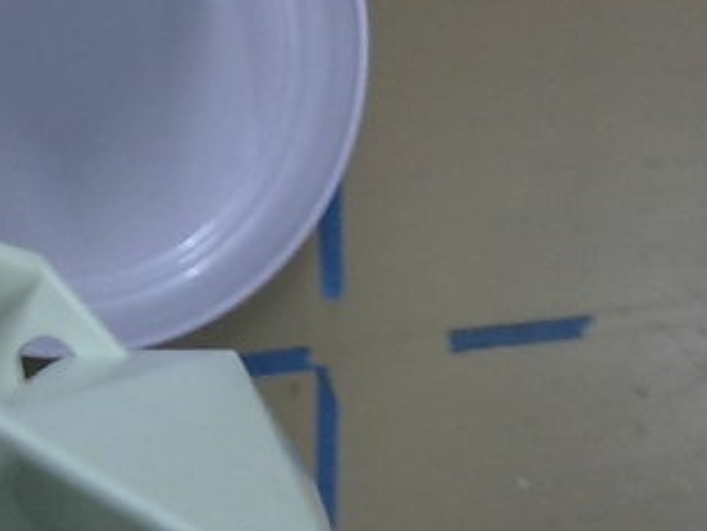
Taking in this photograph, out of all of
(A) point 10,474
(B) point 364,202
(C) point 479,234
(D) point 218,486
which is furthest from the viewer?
(C) point 479,234

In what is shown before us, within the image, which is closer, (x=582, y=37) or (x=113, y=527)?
(x=113, y=527)

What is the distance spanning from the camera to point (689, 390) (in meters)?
0.514

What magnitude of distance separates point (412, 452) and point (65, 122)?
202 mm

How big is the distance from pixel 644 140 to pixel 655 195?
2.6 centimetres

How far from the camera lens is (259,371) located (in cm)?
40.7

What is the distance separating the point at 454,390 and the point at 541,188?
0.092 m

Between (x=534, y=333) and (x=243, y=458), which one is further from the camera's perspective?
(x=534, y=333)

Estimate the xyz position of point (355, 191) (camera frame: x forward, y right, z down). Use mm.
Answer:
(409, 1, -29)

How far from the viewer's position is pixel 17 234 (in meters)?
0.347

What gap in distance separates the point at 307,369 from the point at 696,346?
0.659 feet

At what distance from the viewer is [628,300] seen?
1.592ft

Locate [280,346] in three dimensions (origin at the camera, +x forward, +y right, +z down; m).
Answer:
(0.409, -0.028, 0.031)

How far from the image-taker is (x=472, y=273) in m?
0.443

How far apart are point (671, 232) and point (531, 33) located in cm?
12.0

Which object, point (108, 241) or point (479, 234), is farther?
point (479, 234)

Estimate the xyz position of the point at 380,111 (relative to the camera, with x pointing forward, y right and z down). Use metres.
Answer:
(0.406, 0.010, -0.059)

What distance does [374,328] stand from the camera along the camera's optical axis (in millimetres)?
427

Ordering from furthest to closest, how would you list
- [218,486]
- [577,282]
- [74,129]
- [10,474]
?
[577,282] → [74,129] → [10,474] → [218,486]

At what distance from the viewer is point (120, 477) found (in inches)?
4.48

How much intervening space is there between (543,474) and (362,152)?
177 millimetres

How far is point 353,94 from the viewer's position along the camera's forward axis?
0.374m

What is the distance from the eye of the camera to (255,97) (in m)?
0.377
